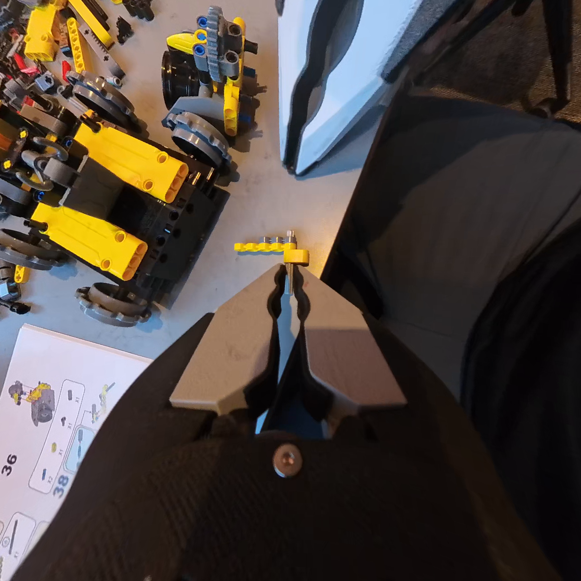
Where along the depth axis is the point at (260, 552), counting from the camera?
Somewhere near 0.039 m.
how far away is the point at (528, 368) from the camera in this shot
Estimated at 0.160 m.
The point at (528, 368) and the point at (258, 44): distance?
About 0.288 m apart.
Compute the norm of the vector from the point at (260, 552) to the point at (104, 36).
Roughly 0.311 m in a straight line.
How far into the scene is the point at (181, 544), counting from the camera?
I'd say 0.040 m.
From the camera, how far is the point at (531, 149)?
It's 0.216 m away.
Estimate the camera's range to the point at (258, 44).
Looks like 0.173 m.
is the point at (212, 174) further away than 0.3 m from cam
no
